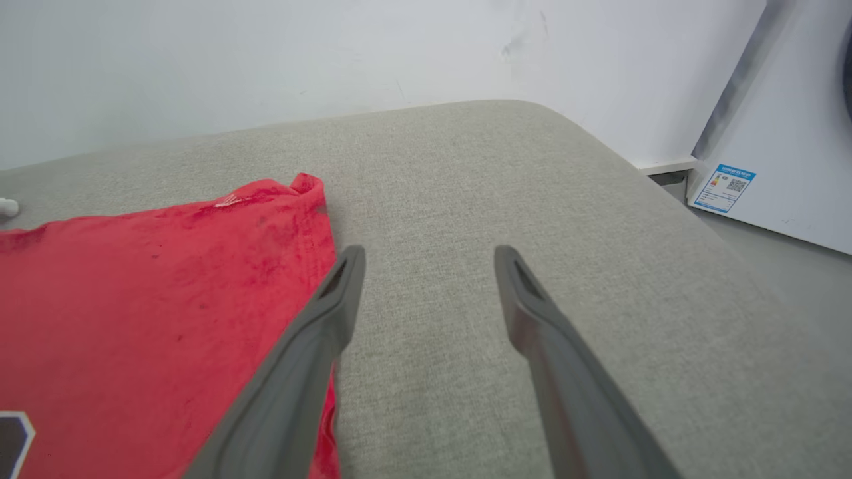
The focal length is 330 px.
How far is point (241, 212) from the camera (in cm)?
22.2
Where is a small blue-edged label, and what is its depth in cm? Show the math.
Position in the image: (725, 185)
Opposite edges: (708, 210), (738, 168)
Apparent span = √((738 - 708)² + (210 - 168)²) = 52 px
Actual span ≈ 10.8 cm
Depth = focal length × actual span / apparent span = 330 × 10.8 / 52 = 68.5 cm
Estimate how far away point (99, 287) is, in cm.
19.0
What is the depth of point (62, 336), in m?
0.168
